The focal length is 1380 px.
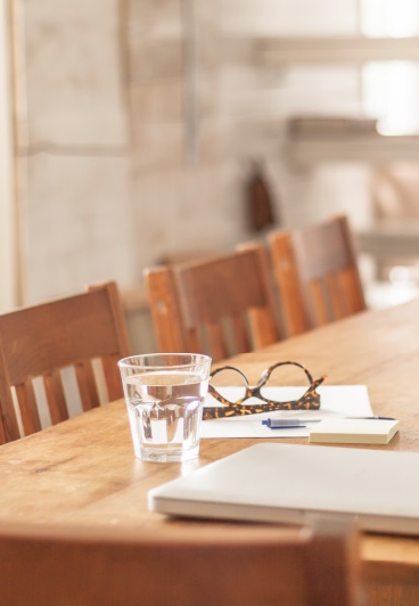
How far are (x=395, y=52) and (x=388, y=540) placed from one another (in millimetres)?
4067

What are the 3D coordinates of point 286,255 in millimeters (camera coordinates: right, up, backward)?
(154, 95, -2760)

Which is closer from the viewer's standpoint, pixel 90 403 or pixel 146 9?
pixel 90 403

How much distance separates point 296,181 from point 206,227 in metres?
0.73

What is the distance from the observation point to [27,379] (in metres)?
1.89

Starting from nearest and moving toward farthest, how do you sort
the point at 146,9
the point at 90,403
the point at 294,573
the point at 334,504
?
the point at 294,573 → the point at 334,504 → the point at 90,403 → the point at 146,9

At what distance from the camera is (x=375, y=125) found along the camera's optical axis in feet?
17.3

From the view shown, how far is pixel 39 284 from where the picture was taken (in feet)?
13.1

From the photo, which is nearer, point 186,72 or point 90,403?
point 90,403

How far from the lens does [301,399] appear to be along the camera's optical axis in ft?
5.62

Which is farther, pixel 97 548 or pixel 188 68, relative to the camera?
pixel 188 68

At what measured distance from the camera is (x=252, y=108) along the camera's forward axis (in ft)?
17.5

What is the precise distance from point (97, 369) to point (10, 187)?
1.82m

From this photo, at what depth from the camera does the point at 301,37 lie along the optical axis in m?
5.27

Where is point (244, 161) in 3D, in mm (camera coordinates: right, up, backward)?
(133, 545, -5271)

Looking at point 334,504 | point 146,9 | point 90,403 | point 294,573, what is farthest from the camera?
point 146,9

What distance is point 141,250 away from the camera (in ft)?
15.4

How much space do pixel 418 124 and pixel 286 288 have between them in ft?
13.6

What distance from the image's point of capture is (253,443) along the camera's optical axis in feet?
5.05

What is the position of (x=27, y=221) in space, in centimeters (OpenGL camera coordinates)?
(-52, 23, -395)

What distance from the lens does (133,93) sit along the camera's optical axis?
442 cm

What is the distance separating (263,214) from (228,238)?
17cm

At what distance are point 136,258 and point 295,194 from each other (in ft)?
3.82
